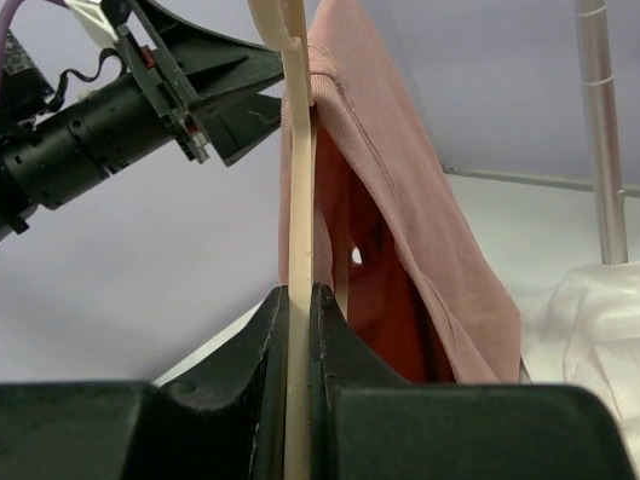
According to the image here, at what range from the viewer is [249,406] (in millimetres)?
61

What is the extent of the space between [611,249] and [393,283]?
0.338m

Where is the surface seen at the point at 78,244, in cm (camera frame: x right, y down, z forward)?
(-35.6, 0.7, 69.9)

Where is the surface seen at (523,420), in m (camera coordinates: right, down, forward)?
(0.014, 0.012, 0.032)

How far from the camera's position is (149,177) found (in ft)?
2.394

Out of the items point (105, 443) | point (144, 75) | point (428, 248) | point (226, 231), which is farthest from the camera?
point (226, 231)

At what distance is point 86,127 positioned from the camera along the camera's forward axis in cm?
30.6

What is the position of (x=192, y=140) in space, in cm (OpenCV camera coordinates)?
(-8.7, -6.8, 32.8)

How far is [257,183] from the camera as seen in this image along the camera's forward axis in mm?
822

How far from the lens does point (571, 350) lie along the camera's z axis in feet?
1.487

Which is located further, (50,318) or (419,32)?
(419,32)

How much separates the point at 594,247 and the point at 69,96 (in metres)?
0.717

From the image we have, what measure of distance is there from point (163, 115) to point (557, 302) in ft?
1.403

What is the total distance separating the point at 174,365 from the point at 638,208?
0.743 meters

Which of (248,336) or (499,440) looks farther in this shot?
(248,336)

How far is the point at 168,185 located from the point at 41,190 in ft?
1.442

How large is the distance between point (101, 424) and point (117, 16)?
348 mm

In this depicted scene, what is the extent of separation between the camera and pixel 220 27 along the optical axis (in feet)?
2.439

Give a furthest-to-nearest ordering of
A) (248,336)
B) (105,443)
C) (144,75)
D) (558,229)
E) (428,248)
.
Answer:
(558,229), (144,75), (428,248), (248,336), (105,443)

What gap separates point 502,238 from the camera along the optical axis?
704 millimetres

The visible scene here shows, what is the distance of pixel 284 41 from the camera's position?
0.132 m

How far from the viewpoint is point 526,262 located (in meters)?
0.635

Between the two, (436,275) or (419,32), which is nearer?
(436,275)
